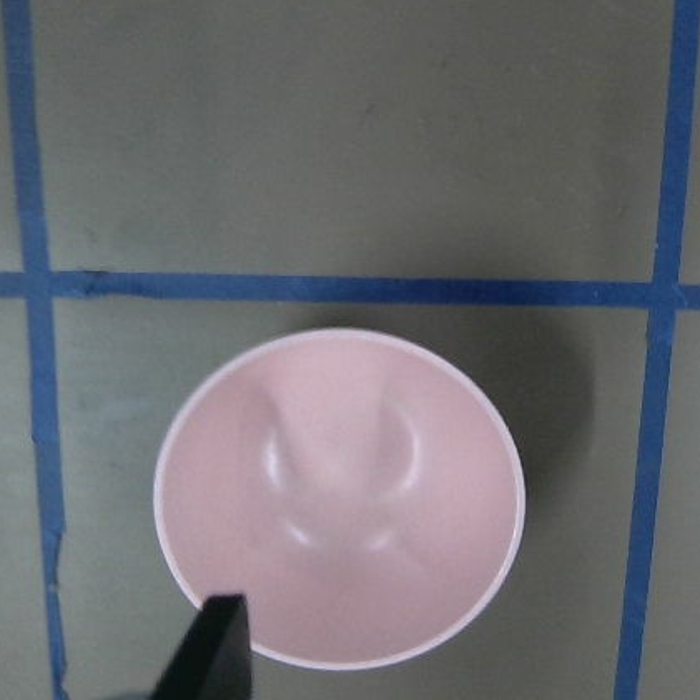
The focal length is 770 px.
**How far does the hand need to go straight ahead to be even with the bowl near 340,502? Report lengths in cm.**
14.3

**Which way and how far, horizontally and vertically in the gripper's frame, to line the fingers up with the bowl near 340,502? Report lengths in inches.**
1.8 left; 1.0 down

